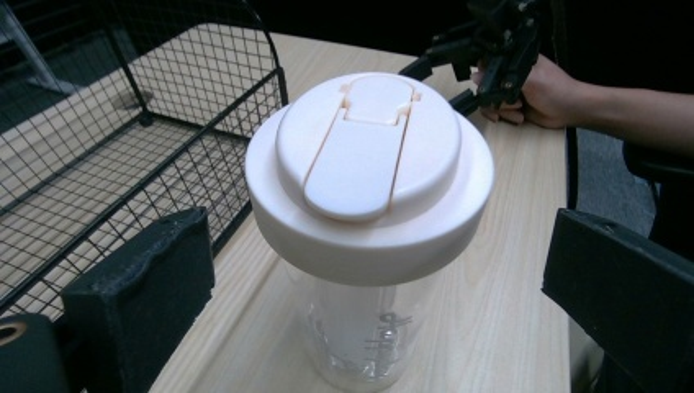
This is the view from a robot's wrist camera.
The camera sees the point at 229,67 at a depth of 20 in.
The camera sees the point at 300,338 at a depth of 10 in.
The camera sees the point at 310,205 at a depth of 4 in.
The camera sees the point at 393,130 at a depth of 4 in.
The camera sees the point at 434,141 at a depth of 4 in.
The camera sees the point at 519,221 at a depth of 12 in.
